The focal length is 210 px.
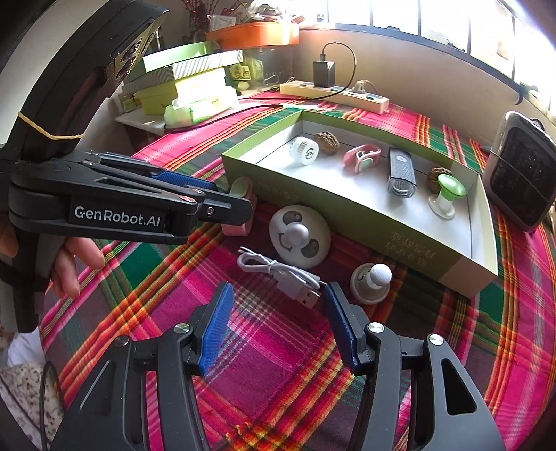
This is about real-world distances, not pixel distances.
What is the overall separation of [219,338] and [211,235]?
96 mm

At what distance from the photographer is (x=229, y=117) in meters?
0.347

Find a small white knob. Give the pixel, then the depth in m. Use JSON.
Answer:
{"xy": [370, 283], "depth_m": 0.109}

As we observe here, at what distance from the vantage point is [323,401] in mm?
86

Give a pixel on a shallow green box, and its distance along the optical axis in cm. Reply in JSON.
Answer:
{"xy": [400, 243], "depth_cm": 12.3}

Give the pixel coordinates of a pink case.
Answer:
(236, 229)

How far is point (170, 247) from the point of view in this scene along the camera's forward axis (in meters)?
0.162

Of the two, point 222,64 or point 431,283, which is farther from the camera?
point 222,64

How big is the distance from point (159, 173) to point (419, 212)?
222mm

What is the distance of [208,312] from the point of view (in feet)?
0.287

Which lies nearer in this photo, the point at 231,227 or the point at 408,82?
the point at 231,227

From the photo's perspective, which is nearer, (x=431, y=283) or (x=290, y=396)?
(x=290, y=396)

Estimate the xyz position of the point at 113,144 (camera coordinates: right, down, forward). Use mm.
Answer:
(-824, -449, 781)

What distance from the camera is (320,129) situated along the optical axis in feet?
0.826

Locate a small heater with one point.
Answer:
[518, 180]

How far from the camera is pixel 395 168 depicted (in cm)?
17.4

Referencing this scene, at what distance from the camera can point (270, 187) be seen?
0.167m

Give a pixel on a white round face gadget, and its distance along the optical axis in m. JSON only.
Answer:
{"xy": [300, 239], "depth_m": 0.131}

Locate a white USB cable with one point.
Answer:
(278,274)

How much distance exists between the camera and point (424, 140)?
0.891 ft

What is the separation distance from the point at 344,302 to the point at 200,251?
0.113 m

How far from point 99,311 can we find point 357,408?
0.645 ft

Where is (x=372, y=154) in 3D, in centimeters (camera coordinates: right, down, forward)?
(10.1, -8.2, 19.8)
